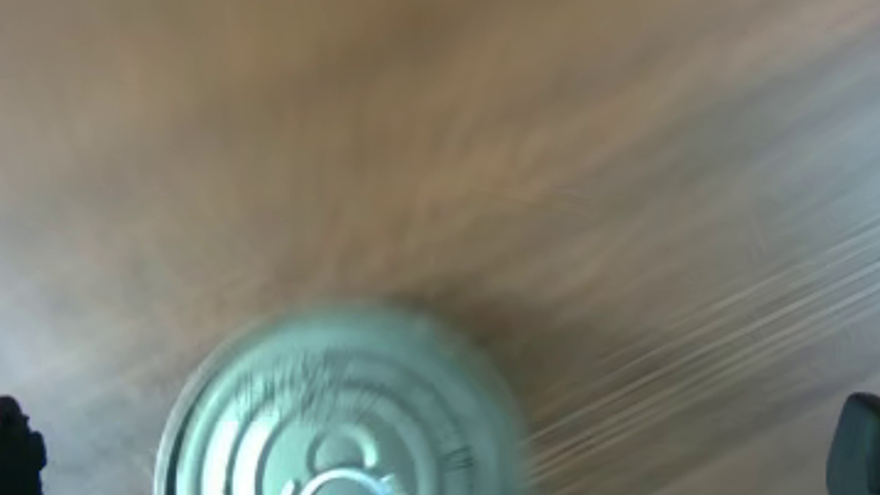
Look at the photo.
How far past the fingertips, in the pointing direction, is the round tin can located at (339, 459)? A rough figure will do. 2 in
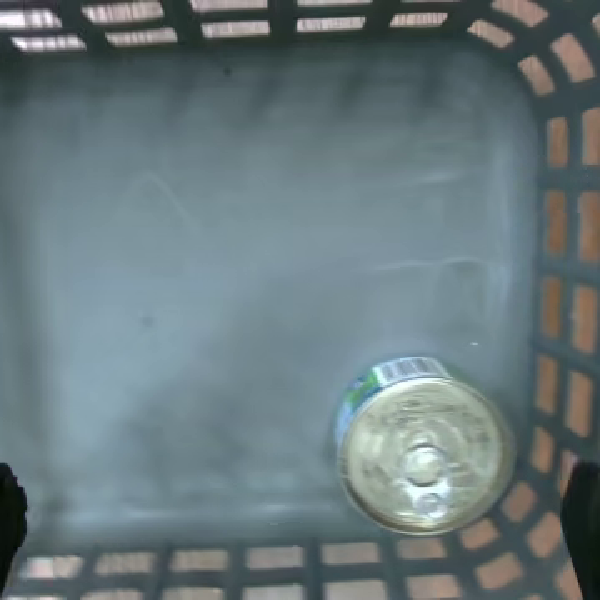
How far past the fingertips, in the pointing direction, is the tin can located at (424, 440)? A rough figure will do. 5 in
